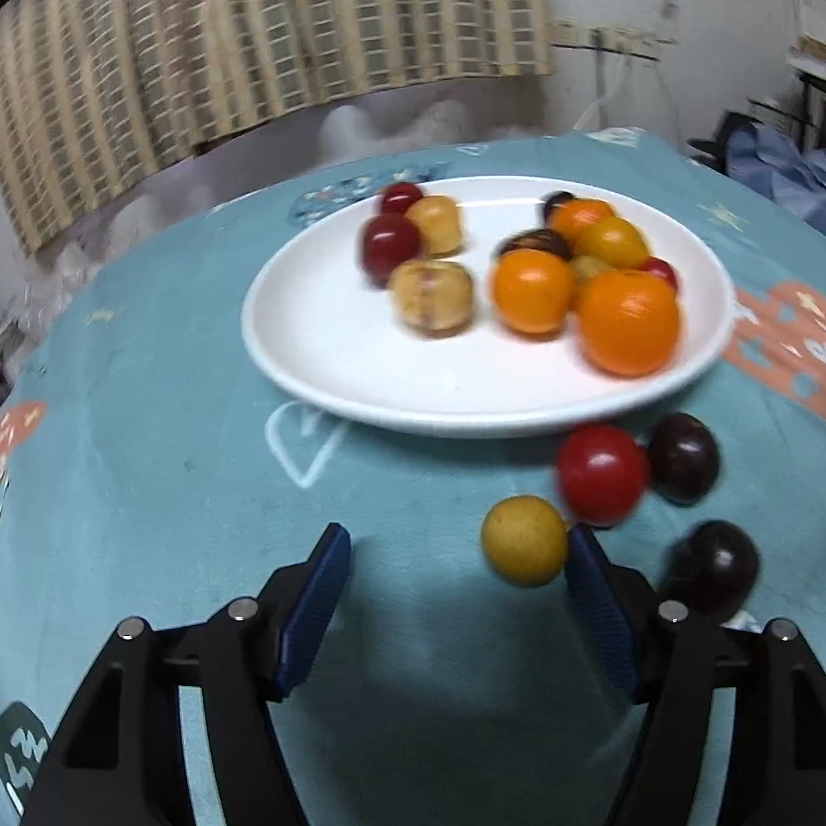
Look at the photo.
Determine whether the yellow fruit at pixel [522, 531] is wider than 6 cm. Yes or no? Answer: No.
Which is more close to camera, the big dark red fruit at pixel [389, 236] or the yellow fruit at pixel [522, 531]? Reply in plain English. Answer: The yellow fruit is nearer.
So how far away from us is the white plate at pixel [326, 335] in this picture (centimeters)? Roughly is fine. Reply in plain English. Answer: 20 cm, roughly.
